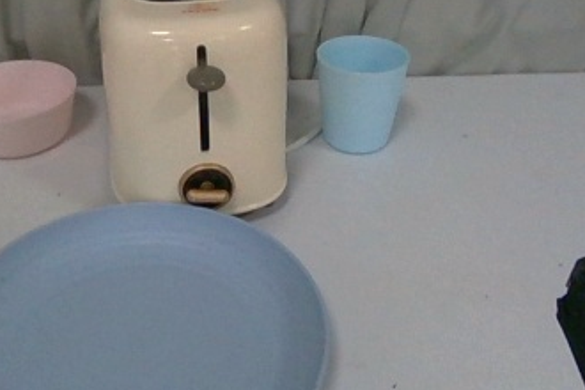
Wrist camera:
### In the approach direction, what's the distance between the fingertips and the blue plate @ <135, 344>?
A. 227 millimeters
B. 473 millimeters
A

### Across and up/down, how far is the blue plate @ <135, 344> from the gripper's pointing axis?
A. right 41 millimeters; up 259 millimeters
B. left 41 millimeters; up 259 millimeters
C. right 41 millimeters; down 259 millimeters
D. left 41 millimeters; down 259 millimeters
D

